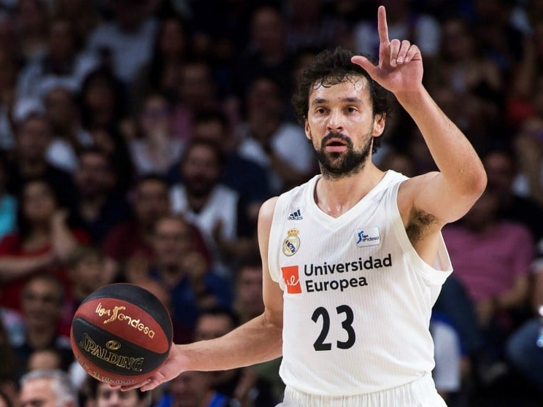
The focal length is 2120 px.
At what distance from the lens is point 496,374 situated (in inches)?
637

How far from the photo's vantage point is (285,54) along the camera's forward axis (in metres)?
21.7

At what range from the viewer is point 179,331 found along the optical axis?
54.7 feet

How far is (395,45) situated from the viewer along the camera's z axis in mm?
7816

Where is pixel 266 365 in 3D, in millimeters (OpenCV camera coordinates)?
(-40, 1181, 15517)

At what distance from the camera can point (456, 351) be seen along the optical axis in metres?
15.4

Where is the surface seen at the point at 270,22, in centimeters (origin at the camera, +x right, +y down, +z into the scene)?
(-1, -183, 2153)

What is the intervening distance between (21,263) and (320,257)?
940cm

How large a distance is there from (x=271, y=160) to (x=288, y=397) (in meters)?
10.3

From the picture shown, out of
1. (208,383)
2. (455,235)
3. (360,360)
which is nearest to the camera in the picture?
(360,360)

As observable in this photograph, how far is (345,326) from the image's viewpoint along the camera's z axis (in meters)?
9.06

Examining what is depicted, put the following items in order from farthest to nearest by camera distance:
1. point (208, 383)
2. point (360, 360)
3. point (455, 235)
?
point (455, 235), point (208, 383), point (360, 360)

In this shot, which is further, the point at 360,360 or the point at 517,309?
the point at 517,309

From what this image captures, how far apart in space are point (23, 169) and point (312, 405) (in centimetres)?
1112

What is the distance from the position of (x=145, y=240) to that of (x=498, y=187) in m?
3.14

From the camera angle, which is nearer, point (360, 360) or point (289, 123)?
point (360, 360)

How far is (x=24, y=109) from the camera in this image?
2206 centimetres

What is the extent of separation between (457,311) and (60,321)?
3.38 metres

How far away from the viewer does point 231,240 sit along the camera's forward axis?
60.4 feet

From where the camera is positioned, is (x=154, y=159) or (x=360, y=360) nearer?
(x=360, y=360)

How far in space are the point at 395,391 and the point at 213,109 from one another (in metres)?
11.7

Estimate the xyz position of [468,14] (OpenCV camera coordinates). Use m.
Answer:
(2.04, -1.96, 21.96)

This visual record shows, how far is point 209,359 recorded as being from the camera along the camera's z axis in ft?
32.5
